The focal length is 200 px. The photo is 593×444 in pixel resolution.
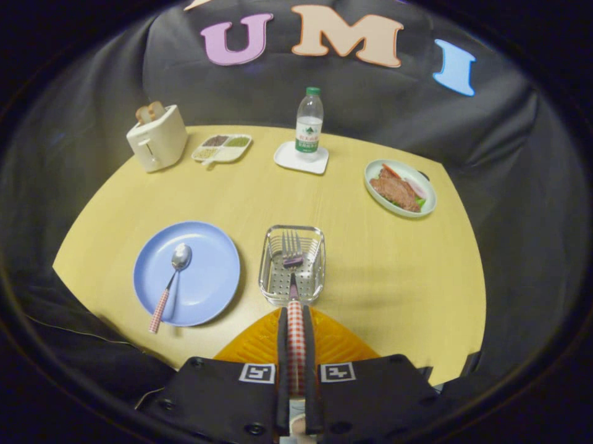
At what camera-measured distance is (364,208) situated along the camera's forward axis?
0.43 m

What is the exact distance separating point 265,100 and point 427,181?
624mm

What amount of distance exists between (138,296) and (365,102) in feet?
2.78

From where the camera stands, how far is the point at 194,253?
0.33 meters

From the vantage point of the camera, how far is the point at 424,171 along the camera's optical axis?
54.9 cm

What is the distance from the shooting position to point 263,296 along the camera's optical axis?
293 millimetres

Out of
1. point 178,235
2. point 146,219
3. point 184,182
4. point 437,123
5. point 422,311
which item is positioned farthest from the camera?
point 437,123

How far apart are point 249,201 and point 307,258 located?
192mm

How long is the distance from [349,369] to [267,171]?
48.5cm

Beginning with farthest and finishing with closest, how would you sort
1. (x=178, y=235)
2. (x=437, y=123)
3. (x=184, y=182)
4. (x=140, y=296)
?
1. (x=437, y=123)
2. (x=184, y=182)
3. (x=178, y=235)
4. (x=140, y=296)

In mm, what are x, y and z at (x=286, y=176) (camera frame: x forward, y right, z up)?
(474, -24, 127)

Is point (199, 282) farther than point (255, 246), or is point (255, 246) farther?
point (255, 246)

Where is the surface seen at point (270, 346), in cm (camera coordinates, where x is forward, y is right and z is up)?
(8.6, -1.4, -7.4)

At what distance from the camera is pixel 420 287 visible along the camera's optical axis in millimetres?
306

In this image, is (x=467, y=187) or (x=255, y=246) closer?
(x=255, y=246)

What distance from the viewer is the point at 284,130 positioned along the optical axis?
0.62 m

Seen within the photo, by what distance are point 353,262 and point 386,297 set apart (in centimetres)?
9.4

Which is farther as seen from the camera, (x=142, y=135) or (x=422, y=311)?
(x=142, y=135)

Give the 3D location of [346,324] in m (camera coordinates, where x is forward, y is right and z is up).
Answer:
(0.263, 0.077, -0.178)

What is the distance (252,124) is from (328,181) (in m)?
0.48

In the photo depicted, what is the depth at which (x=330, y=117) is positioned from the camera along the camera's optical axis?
62.8 centimetres

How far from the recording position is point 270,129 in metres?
0.62

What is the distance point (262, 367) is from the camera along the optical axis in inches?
2.39
